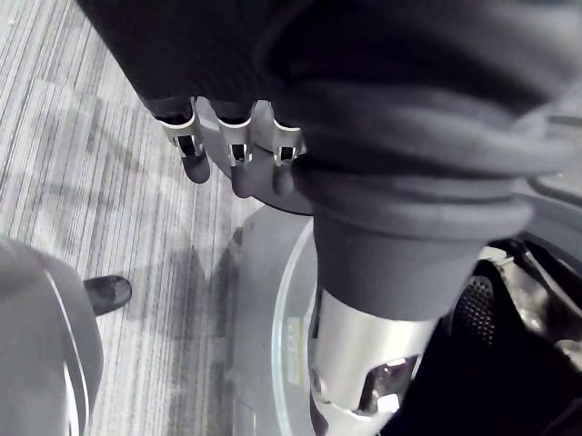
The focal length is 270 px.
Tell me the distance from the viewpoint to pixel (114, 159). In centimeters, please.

54.7 centimeters.

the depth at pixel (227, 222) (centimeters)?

63.1 centimeters.

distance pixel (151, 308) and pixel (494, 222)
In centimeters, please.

58.2 centimeters.

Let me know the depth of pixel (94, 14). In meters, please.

0.068 meters.

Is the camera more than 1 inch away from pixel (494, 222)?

Yes.

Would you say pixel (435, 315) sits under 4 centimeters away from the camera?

No.

